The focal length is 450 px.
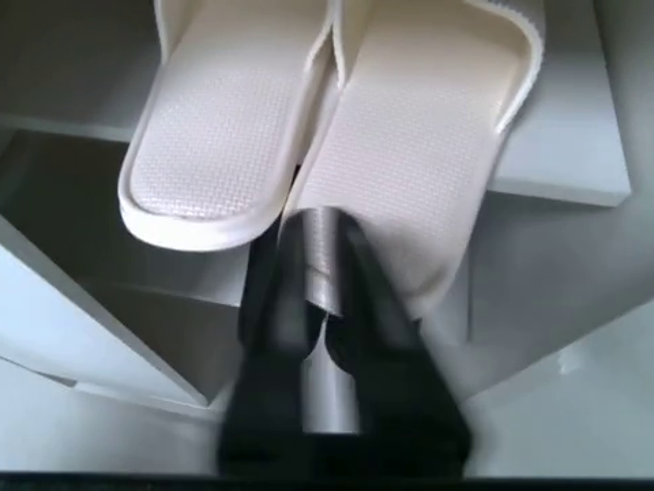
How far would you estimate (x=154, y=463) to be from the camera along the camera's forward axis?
2.027ft

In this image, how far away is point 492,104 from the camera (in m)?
0.194

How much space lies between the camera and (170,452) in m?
0.625

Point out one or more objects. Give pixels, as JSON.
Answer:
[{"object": "white slippers", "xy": [319, 123]}]

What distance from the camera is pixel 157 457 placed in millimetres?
620

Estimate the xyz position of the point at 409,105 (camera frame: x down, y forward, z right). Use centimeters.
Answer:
(-5.8, 18.7, 3.3)

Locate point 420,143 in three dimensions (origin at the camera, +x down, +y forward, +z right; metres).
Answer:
(-0.040, 0.181, 0.037)

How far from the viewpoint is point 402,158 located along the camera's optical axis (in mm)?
178

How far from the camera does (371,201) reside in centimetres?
17.4

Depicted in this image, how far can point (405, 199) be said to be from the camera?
0.175 m

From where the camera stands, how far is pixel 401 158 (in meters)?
0.178
